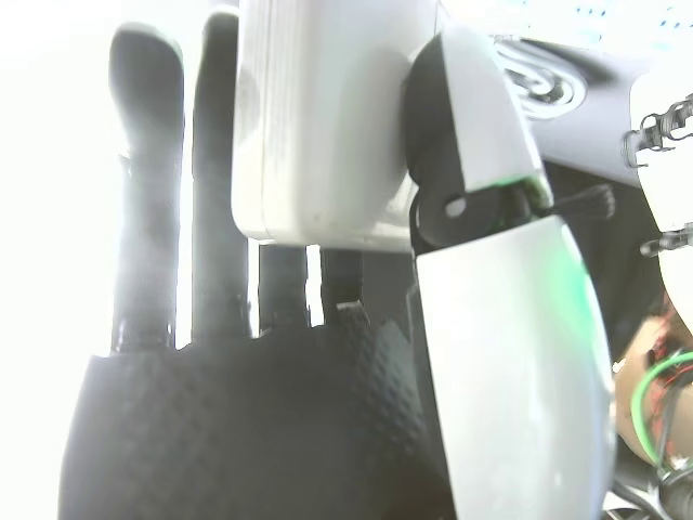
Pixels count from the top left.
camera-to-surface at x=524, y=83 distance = 30.7 cm
